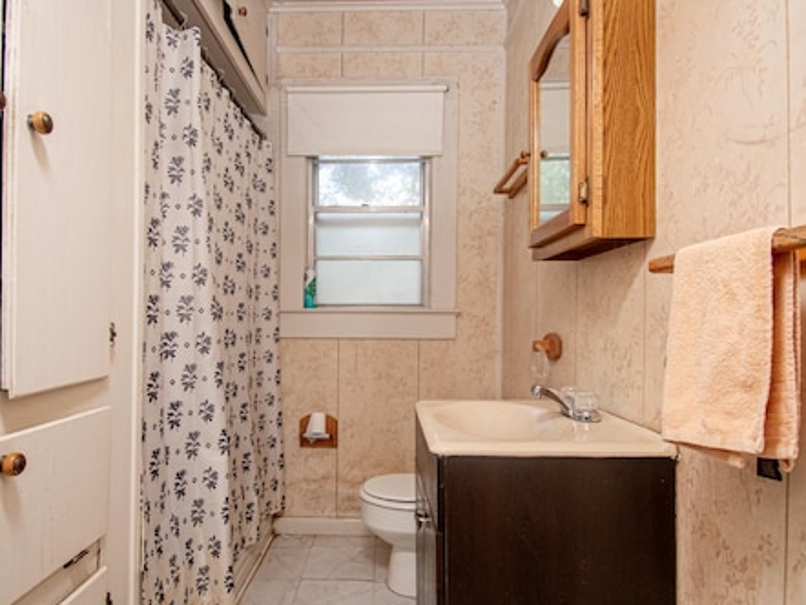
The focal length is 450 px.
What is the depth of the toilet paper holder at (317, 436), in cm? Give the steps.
Endpoints: (298, 430), (338, 430)
Actual size ≈ 20.1 cm
Size in pixels = 338 - 298 = 40 px
Distance from the camera = focal length · actual size / size in pixels = 450 · 20.1 / 40 = 226.1 cm
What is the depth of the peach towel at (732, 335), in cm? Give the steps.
Endpoints: (741, 231), (737, 467)
Actual size ≈ 29.2 cm
Size in pixels = √((741 - 737)² + (467 - 231)²) = 236 px
Distance from the camera = focal length · actual size / size in pixels = 450 · 29.2 / 236 = 55.7 cm
